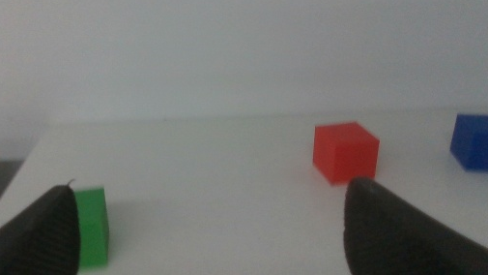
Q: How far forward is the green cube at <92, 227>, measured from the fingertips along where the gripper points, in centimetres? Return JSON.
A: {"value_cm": 19.3}
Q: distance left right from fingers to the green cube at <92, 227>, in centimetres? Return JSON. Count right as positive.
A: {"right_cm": -8.9}
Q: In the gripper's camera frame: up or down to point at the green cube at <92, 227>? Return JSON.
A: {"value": "down"}
